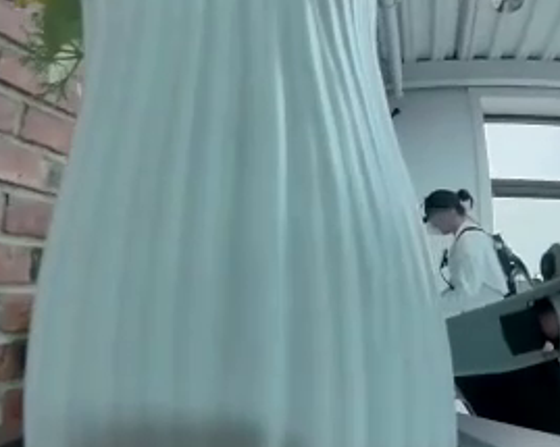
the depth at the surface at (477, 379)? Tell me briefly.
0.15 m or so.
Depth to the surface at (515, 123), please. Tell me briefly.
I'd say 2.66 m.
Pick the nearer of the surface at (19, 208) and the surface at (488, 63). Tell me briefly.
It looks like the surface at (19, 208) is nearer.
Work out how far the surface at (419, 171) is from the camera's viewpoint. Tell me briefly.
I'd say 2.59 m.
